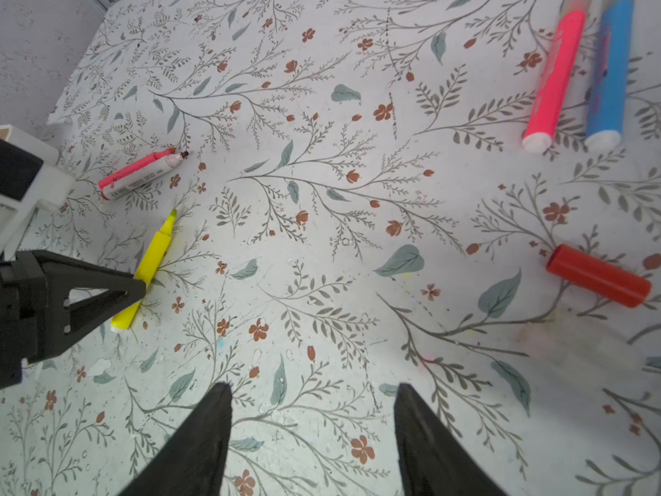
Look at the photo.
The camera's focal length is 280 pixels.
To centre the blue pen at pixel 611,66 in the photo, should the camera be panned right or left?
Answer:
Right
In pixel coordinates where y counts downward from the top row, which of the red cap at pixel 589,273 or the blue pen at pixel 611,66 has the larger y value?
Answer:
The red cap
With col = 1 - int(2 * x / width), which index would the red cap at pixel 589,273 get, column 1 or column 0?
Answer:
Column 0
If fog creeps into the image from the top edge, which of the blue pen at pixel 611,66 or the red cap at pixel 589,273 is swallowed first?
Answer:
The blue pen
